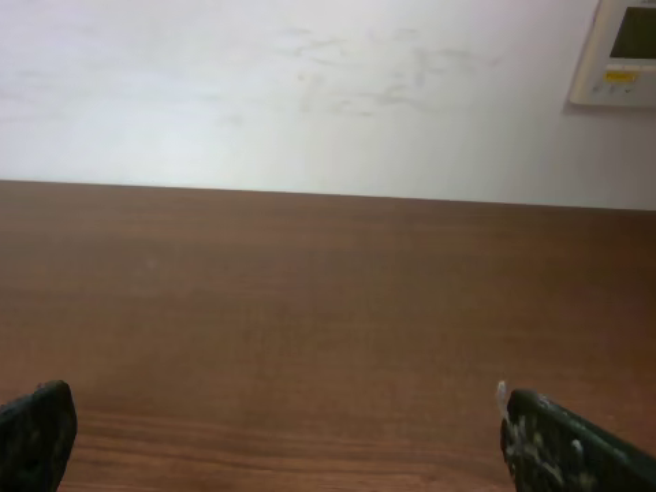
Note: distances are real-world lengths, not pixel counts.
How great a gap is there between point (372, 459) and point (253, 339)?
132mm

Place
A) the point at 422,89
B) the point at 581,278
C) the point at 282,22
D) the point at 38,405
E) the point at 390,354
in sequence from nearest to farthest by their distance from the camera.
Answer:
the point at 38,405, the point at 390,354, the point at 581,278, the point at 282,22, the point at 422,89

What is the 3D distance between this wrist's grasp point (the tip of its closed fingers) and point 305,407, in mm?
222

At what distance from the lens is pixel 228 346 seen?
0.35m

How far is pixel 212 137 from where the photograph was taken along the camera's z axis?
1.911ft

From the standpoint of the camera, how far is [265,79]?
0.55 m

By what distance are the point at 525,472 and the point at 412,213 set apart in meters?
0.51

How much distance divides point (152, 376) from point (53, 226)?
287 millimetres

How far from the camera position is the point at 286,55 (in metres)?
0.54

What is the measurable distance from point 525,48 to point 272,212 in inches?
14.22

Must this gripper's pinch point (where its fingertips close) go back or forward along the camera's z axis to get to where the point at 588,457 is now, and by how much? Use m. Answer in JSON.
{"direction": "back", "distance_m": 0.023}

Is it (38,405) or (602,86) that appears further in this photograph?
(602,86)

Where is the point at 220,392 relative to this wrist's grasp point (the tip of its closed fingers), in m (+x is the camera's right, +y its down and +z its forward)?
(-0.068, 0.069, 0.212)

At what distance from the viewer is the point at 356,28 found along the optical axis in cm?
52.5

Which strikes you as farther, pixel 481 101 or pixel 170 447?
pixel 481 101

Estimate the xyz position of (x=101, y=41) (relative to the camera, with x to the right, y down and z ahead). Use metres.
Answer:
(-0.276, -0.250, 0.517)

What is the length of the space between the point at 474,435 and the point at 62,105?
1.959 ft

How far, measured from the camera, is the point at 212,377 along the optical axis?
0.32m

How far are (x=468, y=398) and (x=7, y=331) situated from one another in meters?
0.36

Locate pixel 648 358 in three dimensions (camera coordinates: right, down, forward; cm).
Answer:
(25.9, 9.1, 37.8)

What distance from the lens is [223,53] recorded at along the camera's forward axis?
532mm

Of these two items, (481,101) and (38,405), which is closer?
(38,405)

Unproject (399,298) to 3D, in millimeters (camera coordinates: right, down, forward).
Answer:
(66, 49, 423)

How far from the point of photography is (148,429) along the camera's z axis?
27.6cm

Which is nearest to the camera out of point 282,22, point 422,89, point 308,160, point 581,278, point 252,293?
point 252,293

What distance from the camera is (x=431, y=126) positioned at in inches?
23.07

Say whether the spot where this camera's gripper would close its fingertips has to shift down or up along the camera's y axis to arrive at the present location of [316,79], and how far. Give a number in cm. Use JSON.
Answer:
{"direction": "up", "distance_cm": 24.1}
